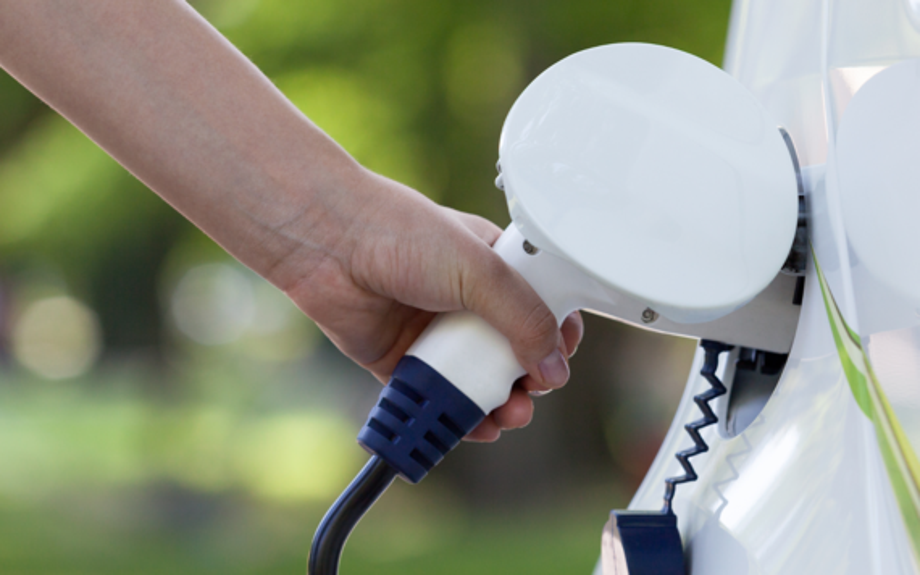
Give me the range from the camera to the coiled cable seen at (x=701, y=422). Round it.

20in.

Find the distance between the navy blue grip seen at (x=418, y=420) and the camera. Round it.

20in.

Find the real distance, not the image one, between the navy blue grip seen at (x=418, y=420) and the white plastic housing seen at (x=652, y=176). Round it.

6in.

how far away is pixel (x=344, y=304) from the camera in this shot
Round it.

25in.

